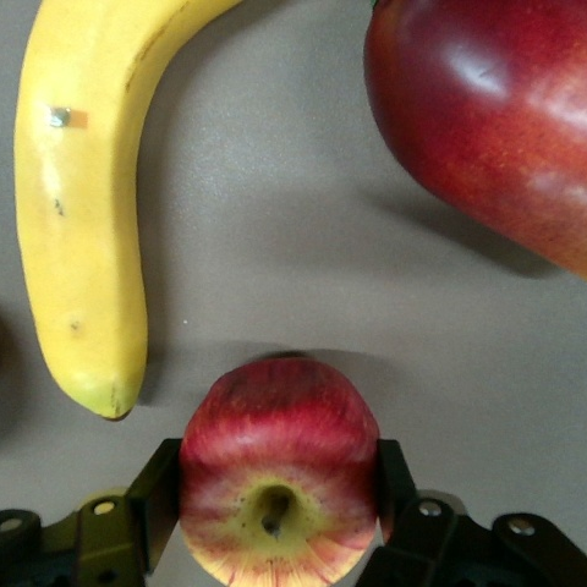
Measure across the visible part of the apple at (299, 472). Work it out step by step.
Physical span ≈ 5.7 cm
Edge pixels: (181, 472), (374, 472)
Span in the image = 374 - 181 = 193 px
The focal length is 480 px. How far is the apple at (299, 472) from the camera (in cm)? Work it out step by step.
Depth = focal length × physical span / span in the image = 480 × 5.7 / 193 = 14.2 cm
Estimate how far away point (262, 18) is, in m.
0.16
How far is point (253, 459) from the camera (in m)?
0.13
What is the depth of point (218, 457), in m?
0.13
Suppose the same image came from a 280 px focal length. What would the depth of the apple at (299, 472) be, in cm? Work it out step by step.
Depth = focal length × physical span / span in the image = 280 × 5.7 / 193 = 8.3 cm
